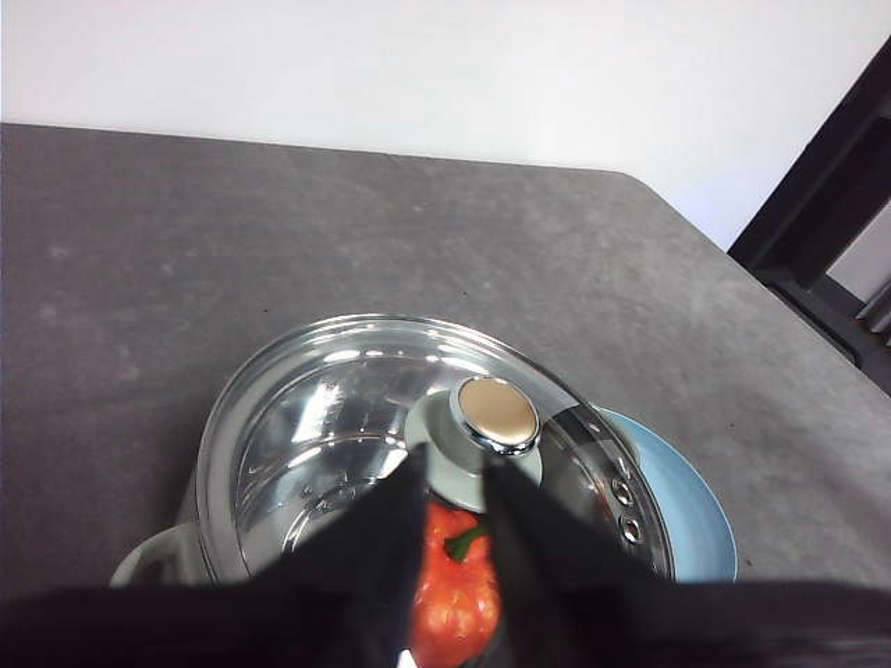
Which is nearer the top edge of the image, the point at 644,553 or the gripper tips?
the gripper tips

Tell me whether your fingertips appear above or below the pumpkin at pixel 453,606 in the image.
above

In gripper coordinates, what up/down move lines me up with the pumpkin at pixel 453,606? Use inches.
down: 5.6 inches

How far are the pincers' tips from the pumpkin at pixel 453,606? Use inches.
7.0 inches

